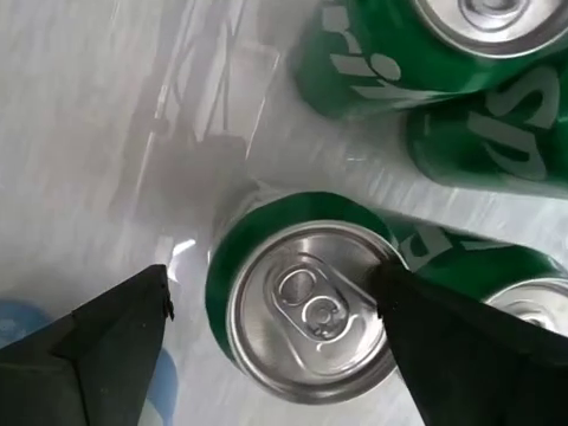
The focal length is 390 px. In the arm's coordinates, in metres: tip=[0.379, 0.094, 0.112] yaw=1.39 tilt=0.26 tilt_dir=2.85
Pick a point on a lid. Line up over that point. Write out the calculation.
Lid: at (304, 324)
Where the gripper would land: (273, 279)
Gap right in the picture ≈ 0.009 m
Gap up in the picture ≈ -0.012 m
Picture right, in the arm's axes = (cos(yaw), sin(yaw)) = (cos(1.39), sin(1.39)) = (0.180, 0.984)
Picture up, in the arm's axes = (-sin(yaw), cos(yaw)) = (-0.984, 0.180)
Move = gap right × picture right + gap up × picture up = 0.009 × (0.180, 0.984) + (-0.012) × (-0.984, 0.180) = (0.013, 0.007) m
New position = tip + move = (0.379, 0.094) + (0.013, 0.007) = (0.392, 0.101) m
Length of the move = √(0.013² + 0.007²) = 0.015 m
Lined up already (within 0.02 m)? 0.015 < 0.02, so yes
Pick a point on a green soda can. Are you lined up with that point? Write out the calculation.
Green soda can: at (517, 140)
Where the gripper would land: (273, 279)
Gap right in the picture ≈ 0.095 m
Gap up in the picture ≈ 0.044 m
Picture right, in the arm's axes = (cos(yaw), sin(yaw)) = (cos(1.39), sin(1.39)) = (0.180, 0.984)
Picture up, in the arm's axes = (-sin(yaw), cos(yaw)) = (-0.984, 0.180)
Move = gap right × picture right + gap up × picture up = 0.095 × (0.180, 0.984) + 0.044 × (-0.984, 0.180) = (-0.026, 0.101) m
New position = tip + move = (0.379, 0.094) + (-0.026, 0.101) = (0.353, 0.195) m
Length of the move = √((-0.026)² + 0.101²) = 0.104 m
Lined up (within 0.02 m)? 0.104 ≥ 0.02, so no
